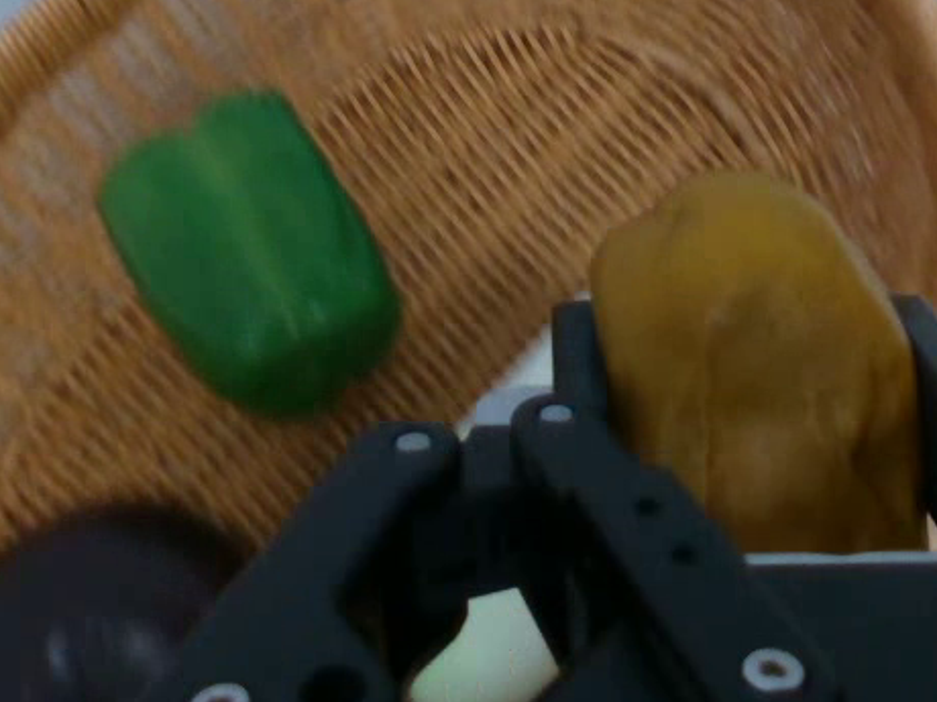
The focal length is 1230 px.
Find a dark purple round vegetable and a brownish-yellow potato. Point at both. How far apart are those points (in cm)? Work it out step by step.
Dark purple round vegetable: pixel (84, 621), depth ≈ 28.6 cm
Brownish-yellow potato: pixel (758, 348), depth ≈ 16.0 cm
Offset in the image plane ≈ 15.3 cm
Depth offset = 28.6 - 16.0 = 12.6 cm
Distance = √(offset in the image plane² + depth offset²) = √(15.3² + 12.6²) = 19.8 cm
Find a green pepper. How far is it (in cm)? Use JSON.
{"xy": [251, 247], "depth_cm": 31.7}
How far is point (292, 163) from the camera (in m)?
0.32
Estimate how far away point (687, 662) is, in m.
0.09
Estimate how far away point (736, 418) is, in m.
0.16
